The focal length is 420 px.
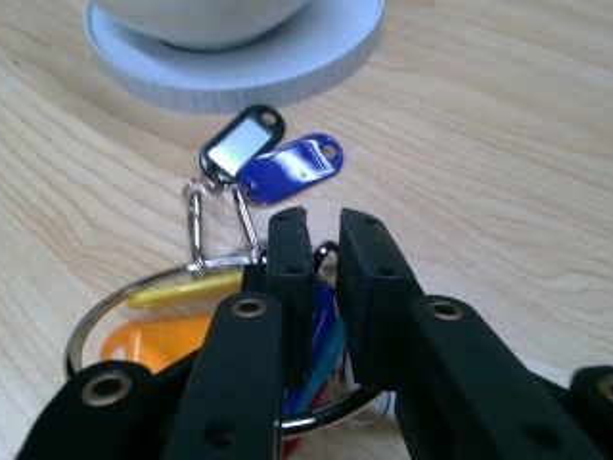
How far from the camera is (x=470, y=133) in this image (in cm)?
19.5

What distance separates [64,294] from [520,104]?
8.60 inches

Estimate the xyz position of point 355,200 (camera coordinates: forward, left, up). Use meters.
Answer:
(0.175, -0.020, 0.012)

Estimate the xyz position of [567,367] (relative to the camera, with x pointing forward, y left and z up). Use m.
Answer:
(0.139, -0.086, -0.045)

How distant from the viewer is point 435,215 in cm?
17.0

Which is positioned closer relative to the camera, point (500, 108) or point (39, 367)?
point (39, 367)

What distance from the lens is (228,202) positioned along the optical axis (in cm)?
17.4

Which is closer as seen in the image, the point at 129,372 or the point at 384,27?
the point at 129,372

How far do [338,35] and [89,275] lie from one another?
163mm

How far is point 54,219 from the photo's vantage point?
0.555 ft

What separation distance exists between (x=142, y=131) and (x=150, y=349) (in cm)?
12.2

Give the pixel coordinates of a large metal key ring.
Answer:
(85, 332)

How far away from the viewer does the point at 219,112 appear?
20.0 cm

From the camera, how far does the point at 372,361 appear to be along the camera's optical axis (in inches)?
3.21

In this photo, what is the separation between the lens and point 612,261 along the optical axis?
0.524 feet

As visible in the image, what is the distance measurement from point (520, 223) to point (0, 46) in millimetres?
289

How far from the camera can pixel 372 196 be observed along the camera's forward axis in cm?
17.6

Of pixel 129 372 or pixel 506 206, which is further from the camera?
pixel 506 206
